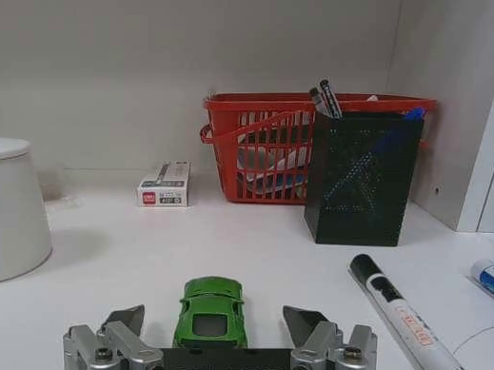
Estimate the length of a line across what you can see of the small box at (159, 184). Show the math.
Physical span: about 5.7 cm
Opposite edges: (139, 184), (187, 184)
Span in the image = 187 - 139 = 48 px
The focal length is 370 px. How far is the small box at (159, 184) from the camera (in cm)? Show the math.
Depth = focal length * physical span / span in the image = 370 * 5.7 / 48 = 43.9 cm
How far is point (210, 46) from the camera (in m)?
0.53
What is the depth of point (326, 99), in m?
0.34
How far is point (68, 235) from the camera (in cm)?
35.8
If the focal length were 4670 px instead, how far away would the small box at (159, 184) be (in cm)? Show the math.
Depth = focal length * physical span / span in the image = 4670 * 5.7 / 48 = 554.6 cm
